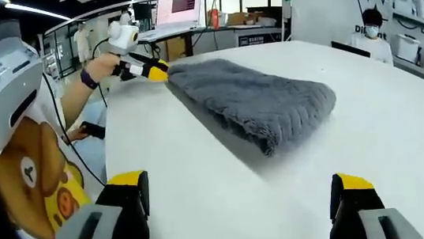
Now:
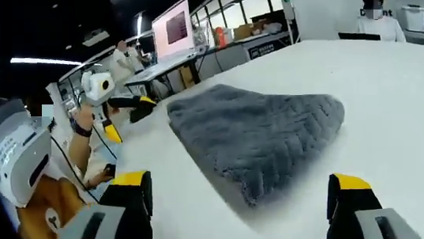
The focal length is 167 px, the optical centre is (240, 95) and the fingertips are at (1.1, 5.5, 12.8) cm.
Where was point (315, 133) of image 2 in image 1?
[317, 107]
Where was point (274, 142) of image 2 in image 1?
[286, 108]
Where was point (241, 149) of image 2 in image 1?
[258, 108]
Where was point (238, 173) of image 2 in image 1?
[261, 123]
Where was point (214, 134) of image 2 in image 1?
[227, 95]
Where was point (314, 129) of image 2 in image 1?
[316, 104]
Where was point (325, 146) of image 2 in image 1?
[322, 120]
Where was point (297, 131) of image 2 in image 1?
[302, 104]
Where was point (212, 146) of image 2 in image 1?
[230, 102]
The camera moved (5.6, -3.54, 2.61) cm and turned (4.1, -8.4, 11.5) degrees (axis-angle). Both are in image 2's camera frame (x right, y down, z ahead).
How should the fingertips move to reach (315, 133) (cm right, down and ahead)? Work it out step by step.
Same point in image 1: (317, 107)
Lens distortion: small
Without the rotation = (317, 107) rotated by (-4.1, 8.4, -11.5) degrees = (352, 101)
Parallax in x = 352 − 315 = 37 px
Pixels from centre = 352 − 240 = 112 px
Depth = (focal length × move right − pixels from centre × move ahead) / parallax = (167 × 5.6 − 112 × 2.61) / 37 = (935.2 − 292.32) / 37 = 642.88 / 37 = 17.4 cm
Right of the camera ≈ 8.6 cm
Down from the camera ≈ 4.4 cm
From the fingertips = (right, down, depth) − fingertips = (8.6, 4.4, 17.4) − (1.1, 5.5, 12.8) = (7.5, -1.1, 4.6) cm
Would closing now pinch that exact spot? no
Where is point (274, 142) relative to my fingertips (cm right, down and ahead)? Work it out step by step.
Same point in image 1: (286, 108)
Lens distortion: small
Without the rotation = (286, 108) rotated by (-4.1, 8.4, -11.5) degrees = (317, 108)
Parallax in x = 317 − 274 = 43 px
Pixels from centre = 317 − 240 = 77 px
Depth = (focal length × move right − pixels from centre × move ahead) / parallax = (167 × 5.6 − 77 × 2.61) / 43 = (935.2 − 200.97) / 43 = 734.23 / 43 = 17.1 cm
Right of the camera ≈ 3.6 cm
Down from the camera ≈ 5.1 cm
From the fingertips = (right, down, depth) − fingertips = (3.6, 5.1, 17.1) − (1.1, 5.5, 12.8) = (2.5, -0.4, 4.3) cm
Would closing now pinch that exact spot? no
